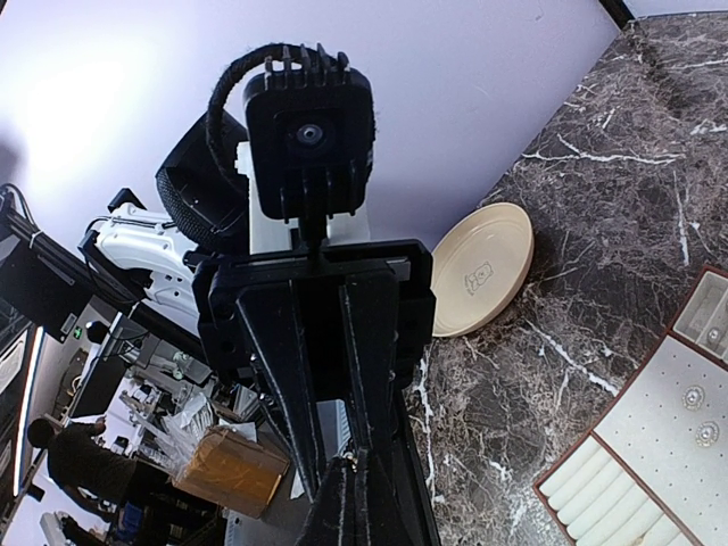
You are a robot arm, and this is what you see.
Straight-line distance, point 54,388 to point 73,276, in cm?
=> 492.7 centimeters
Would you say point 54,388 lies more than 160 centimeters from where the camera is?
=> Yes
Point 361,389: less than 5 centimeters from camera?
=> No
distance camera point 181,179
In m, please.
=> Depth: 0.193 meters.
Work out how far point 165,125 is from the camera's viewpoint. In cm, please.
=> Roughly 54.6 centimeters from the viewpoint.
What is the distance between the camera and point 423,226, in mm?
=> Depth: 655 millimeters.
